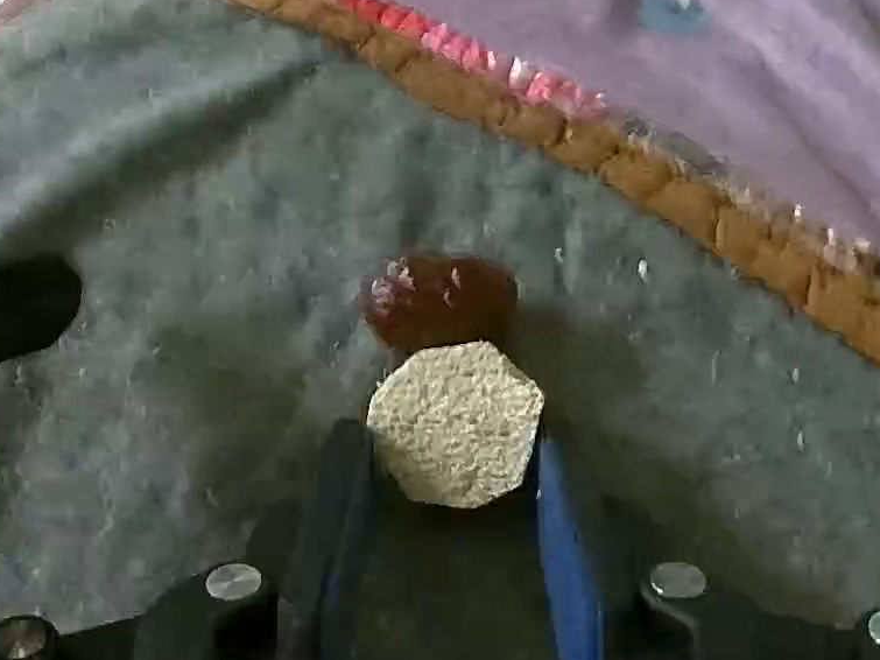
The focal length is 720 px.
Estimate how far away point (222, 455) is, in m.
0.129
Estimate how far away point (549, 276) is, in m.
0.146
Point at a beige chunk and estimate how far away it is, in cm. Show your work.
Position in the image: (455, 422)
Edges: (404, 364), (514, 487)
Size in the image = √((514 − 404)² + (487 − 364)²) = 165 px
Real size ≈ 2.8 cm
Distance = focal length × real size / size in the image = 720 × 2.8 / 165 = 12.2 cm
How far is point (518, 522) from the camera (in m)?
0.121
